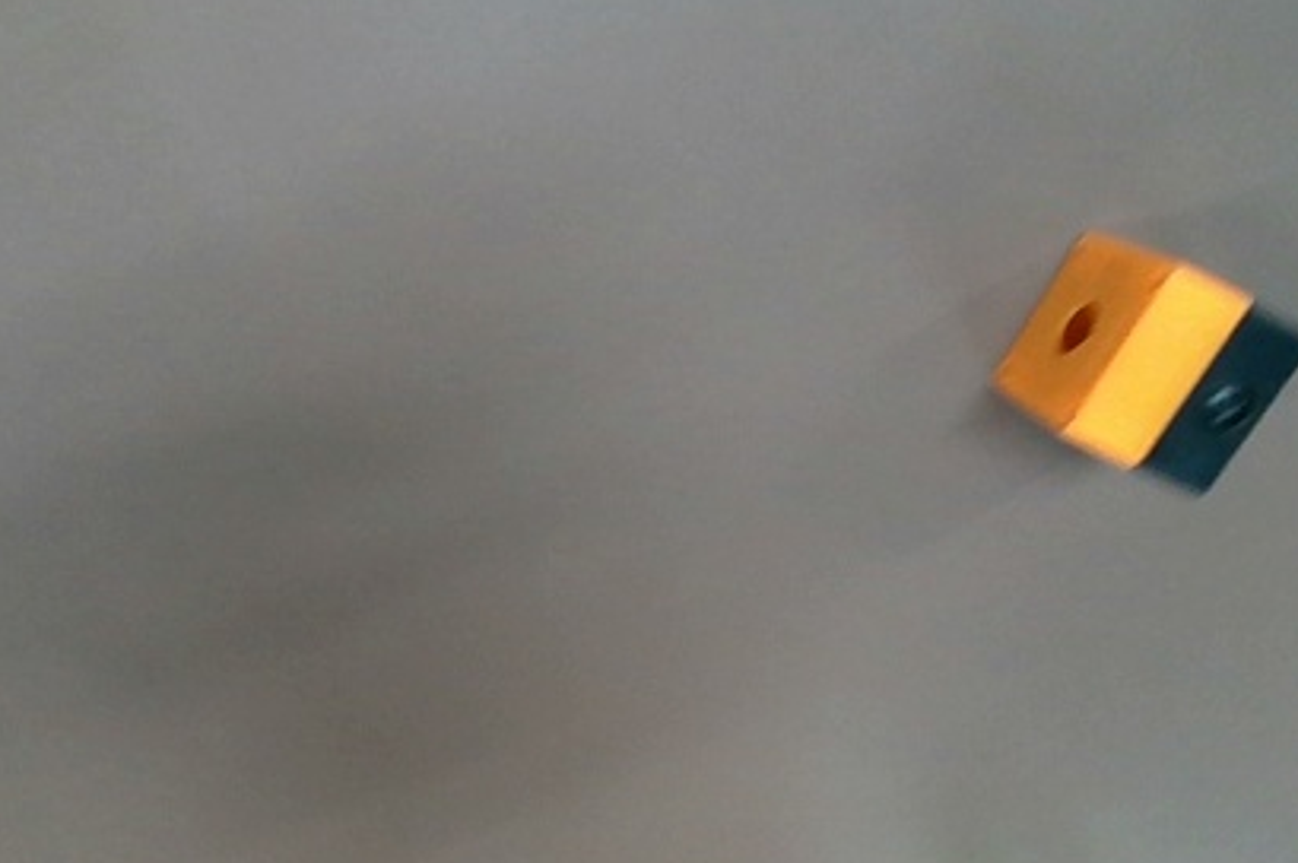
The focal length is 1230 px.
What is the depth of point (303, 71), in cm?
47.9
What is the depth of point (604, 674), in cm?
58.1
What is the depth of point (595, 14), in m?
0.472
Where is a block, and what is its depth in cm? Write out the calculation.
Position in the image: (1147, 360)
Opposite edges: (1044, 298), (1253, 425)
Size in the image = sqrt((1253 - 1044)**2 + (425 - 298)**2) = 245 px
Physical size ~ 9.2 cm
Distance from the camera = focal length * physical size / size in the image = 1230 * 9.2 / 245 = 46.2 cm
